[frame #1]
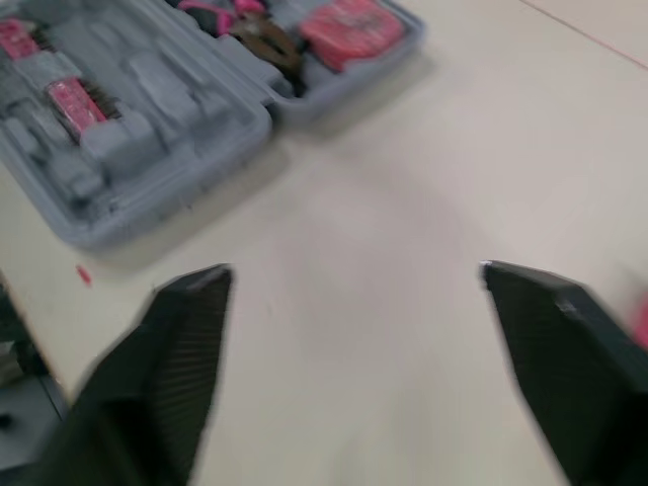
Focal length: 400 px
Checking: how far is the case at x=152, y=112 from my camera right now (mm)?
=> Roughly 228 mm.
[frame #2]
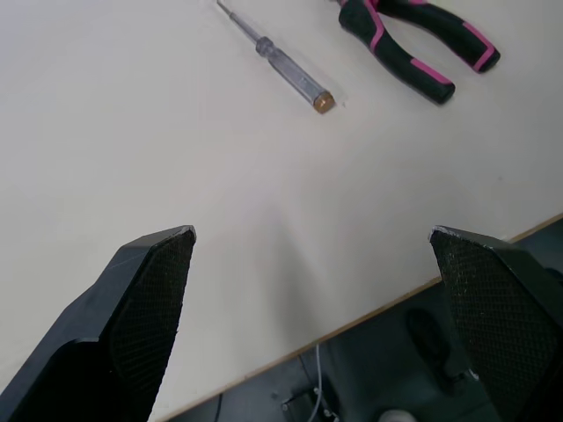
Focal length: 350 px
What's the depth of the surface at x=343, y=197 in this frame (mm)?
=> Maybe 188 mm.
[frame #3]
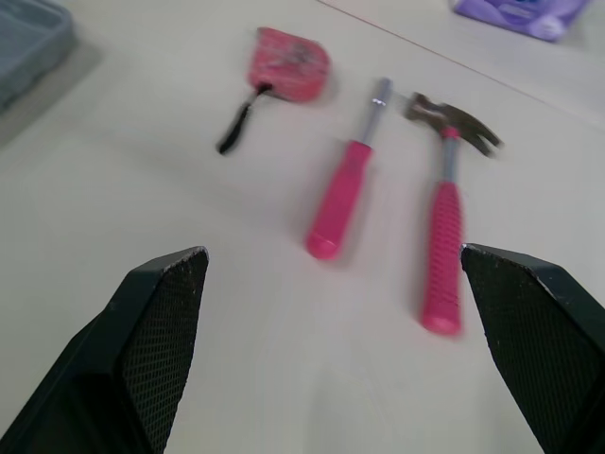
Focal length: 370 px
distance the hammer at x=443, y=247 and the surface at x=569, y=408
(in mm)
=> 159 mm or so.
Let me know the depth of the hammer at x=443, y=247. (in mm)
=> It's 217 mm away.
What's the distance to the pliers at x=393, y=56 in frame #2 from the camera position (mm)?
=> Around 208 mm.
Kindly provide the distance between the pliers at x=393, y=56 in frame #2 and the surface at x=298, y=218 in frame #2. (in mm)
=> My estimate is 115 mm.
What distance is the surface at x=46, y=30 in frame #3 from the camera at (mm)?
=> Approximately 241 mm.
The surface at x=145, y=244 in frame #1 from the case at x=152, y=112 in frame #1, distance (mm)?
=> About 84 mm.
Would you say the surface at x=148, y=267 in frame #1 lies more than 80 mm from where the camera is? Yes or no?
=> Yes.
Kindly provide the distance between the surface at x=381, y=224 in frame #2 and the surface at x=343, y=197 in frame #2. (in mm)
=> Roughly 25 mm in a straight line.
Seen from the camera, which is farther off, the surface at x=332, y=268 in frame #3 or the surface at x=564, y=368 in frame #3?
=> Farther: the surface at x=332, y=268 in frame #3
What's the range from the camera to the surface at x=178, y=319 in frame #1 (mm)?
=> Roughly 68 mm from the viewpoint.
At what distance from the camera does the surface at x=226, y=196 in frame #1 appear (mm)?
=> I'd estimate 210 mm.
